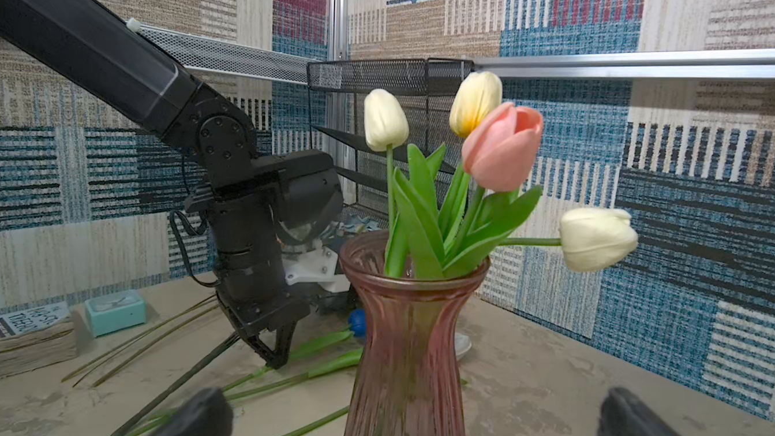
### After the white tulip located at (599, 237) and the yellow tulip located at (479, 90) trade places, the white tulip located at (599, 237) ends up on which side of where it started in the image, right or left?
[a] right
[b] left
[b]

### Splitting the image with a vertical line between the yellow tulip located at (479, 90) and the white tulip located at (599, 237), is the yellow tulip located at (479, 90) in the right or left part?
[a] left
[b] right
[a]

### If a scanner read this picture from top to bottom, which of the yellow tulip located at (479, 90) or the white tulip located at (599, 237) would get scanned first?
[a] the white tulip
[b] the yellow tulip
[b]

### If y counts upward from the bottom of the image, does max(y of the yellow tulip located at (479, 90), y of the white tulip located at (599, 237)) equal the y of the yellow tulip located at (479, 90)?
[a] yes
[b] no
[a]

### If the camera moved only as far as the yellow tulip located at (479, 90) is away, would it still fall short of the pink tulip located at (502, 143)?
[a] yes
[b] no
[b]

